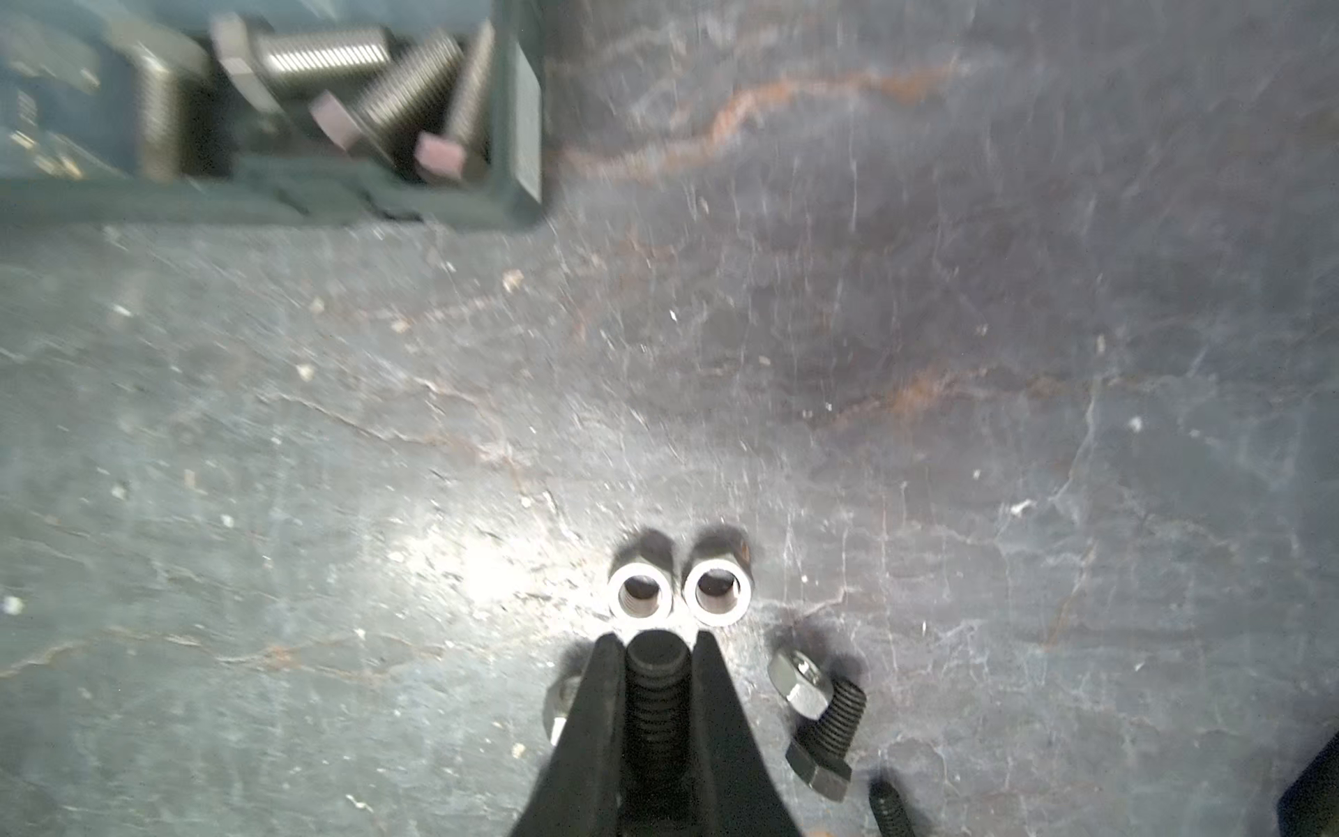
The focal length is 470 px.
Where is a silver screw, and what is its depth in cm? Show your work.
Pixel: (406, 94)
Edges: (333, 142), (457, 72)
Size in pixels = √((457 − 333)² + (142 − 72)²) = 142 px
True size ≈ 4.4 cm
Depth = focal length × true size ÷ size in pixels = 470 × 4.4 ÷ 142 = 14.6 cm
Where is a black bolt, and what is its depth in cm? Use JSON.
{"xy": [886, 803], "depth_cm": 17.5}
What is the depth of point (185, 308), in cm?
18.3
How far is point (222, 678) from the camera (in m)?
0.20
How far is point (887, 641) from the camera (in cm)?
17.9
